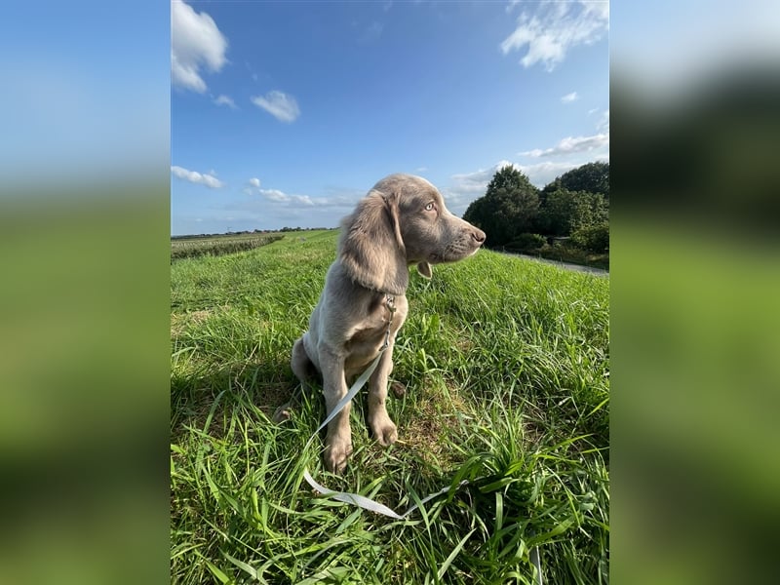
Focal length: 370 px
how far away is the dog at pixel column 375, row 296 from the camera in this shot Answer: I'd estimate 52.2 cm.
